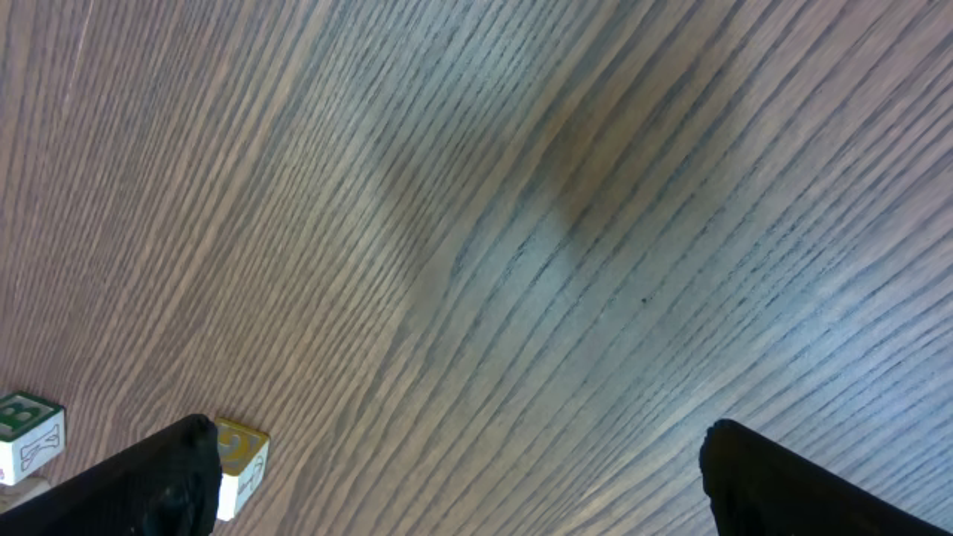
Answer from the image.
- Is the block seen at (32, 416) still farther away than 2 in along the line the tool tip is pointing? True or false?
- True.
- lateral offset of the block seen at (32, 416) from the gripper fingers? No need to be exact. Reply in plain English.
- The lateral offset of the block seen at (32, 416) from the gripper fingertips is 24 cm to the left.
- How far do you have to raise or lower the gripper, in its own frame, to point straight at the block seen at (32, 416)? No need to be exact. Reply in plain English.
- The TCP, moving up or down in gripper coordinates to center on the block seen at (32, 416), needs to go 11 cm down.
